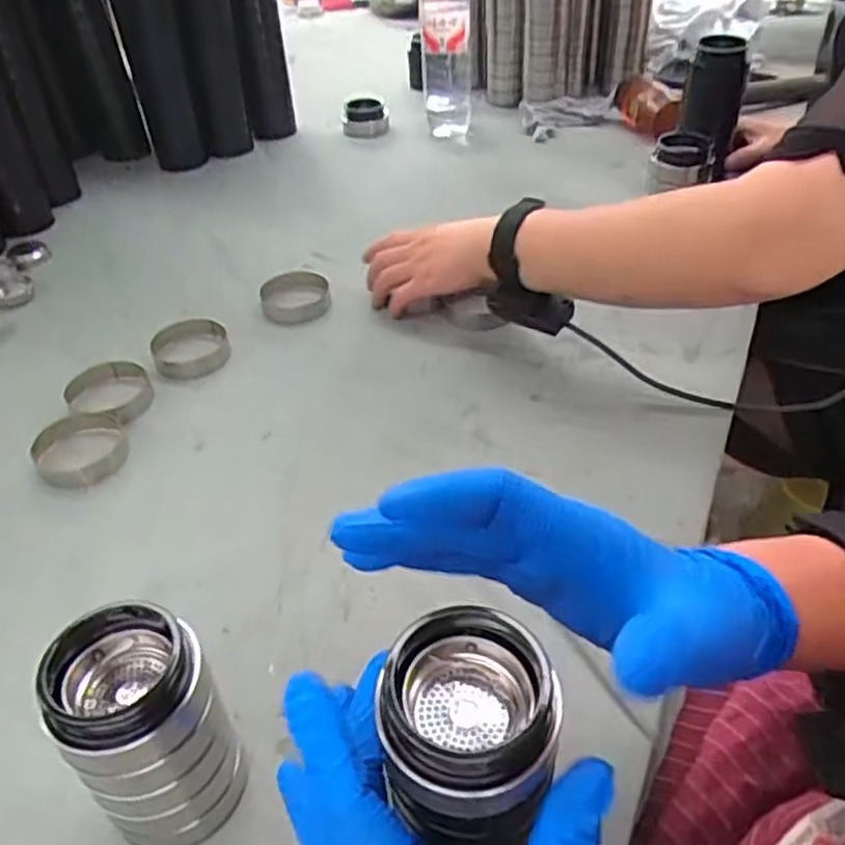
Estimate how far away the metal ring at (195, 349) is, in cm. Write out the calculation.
Edges: (150, 349), (230, 349)
Physical size ≈ 7.1 cm
Size in pixels = 230 − 150 = 80 px
Focal length ≈ 740 px
Distance = focal length × physical size / size in pixels = 740 × 7.1 / 80 = 65.7 cm
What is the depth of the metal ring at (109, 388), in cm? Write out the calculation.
Edges: (63, 392), (153, 392)
Physical size ≈ 7.4 cm
Size in pixels = 153 − 63 = 90 px
Distance = focal length × physical size / size in pixels = 740 × 7.4 / 90 = 60.8 cm
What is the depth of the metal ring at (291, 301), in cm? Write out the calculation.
Edges: (259, 298), (331, 298)
Physical size ≈ 6.9 cm
Size in pixels = 331 − 259 = 72 px
Distance = focal length × physical size / size in pixels = 740 × 6.9 / 72 = 70.9 cm
